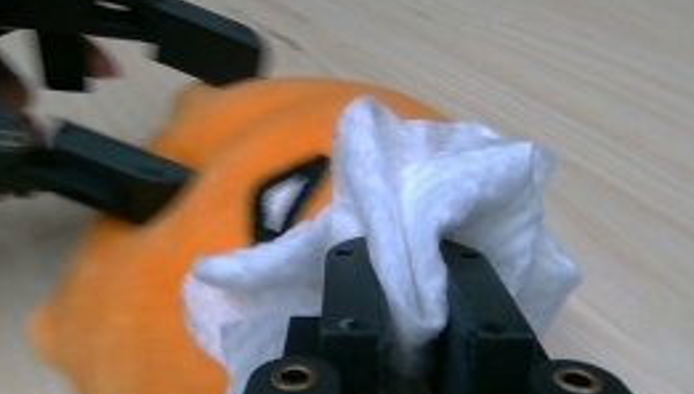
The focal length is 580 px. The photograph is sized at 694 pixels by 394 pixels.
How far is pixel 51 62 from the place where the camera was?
21.0 cm

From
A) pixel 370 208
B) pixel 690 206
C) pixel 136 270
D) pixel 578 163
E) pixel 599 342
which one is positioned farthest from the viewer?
pixel 578 163

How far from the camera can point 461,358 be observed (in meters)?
0.074

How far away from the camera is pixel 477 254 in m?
0.096

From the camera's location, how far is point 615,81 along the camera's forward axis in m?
0.305

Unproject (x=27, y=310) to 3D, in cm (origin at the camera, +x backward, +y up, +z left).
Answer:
(-23.4, -4.7, 13.2)

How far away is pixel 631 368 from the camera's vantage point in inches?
7.34

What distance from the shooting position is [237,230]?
4.82 inches

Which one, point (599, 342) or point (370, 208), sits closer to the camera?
point (370, 208)

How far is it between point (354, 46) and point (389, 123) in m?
0.259

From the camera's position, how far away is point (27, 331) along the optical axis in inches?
8.86

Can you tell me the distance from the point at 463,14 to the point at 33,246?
0.283m

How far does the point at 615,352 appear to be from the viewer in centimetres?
19.1

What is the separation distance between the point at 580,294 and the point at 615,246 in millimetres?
29

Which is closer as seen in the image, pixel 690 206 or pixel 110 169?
pixel 110 169

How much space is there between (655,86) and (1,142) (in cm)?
29.1

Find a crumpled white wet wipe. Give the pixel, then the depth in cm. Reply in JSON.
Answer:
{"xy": [434, 208], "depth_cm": 9.7}

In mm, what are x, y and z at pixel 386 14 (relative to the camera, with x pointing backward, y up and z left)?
(-389, 119, -26)
